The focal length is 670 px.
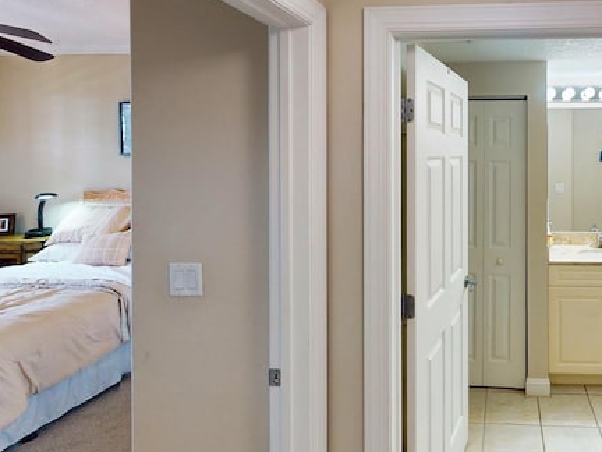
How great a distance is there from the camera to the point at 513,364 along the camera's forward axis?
4.31 meters

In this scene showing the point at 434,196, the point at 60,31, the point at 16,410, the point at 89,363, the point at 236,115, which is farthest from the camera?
the point at 60,31

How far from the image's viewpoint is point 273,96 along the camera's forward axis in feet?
5.87

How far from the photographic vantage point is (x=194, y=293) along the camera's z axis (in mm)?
1968

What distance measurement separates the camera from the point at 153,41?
1.98 meters

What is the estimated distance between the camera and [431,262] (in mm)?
2421

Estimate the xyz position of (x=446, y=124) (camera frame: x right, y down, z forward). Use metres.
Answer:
(0.58, -0.40, 2.65)

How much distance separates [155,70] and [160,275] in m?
0.59

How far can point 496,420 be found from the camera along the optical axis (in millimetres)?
3800

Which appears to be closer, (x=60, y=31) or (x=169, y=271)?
(x=169, y=271)

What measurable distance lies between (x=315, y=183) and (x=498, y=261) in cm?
275

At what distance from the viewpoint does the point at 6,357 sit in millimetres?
3419

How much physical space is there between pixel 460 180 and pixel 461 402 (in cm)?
104

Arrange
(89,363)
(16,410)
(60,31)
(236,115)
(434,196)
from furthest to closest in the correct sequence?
(60,31) → (89,363) → (16,410) → (434,196) → (236,115)

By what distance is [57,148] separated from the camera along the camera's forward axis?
241 inches

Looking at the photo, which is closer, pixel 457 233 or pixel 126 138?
pixel 457 233

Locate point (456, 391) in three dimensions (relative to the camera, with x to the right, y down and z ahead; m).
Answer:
(0.69, 0.73, 2.94)

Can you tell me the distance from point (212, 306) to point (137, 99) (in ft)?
2.09

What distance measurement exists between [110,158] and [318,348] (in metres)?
4.52

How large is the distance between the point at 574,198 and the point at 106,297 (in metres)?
3.31

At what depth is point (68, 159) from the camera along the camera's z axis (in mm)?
6092

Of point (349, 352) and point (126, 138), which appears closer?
point (349, 352)

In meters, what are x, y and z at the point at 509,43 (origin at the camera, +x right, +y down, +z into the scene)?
(1.15, -1.00, 3.65)
